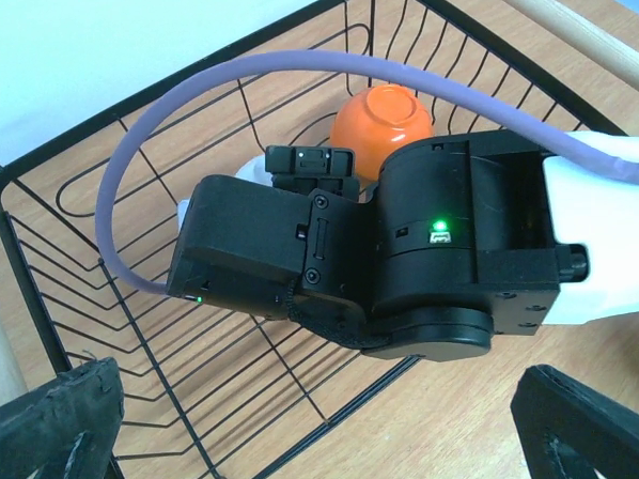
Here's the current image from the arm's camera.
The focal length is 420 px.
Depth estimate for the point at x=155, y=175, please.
Depth: 0.499 m.
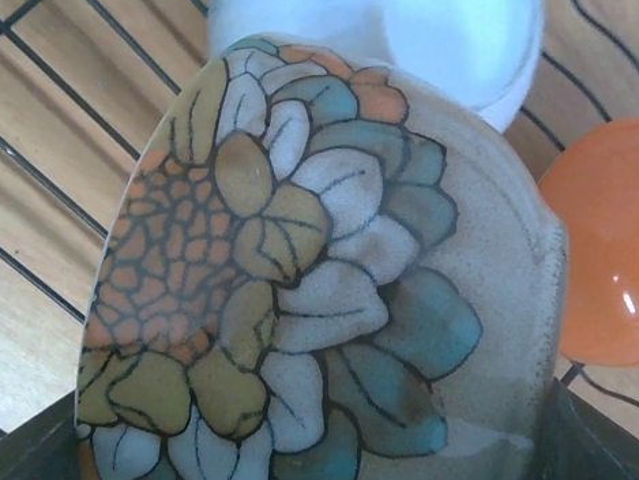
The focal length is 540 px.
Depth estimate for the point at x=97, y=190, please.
Depth: 0.201 m.
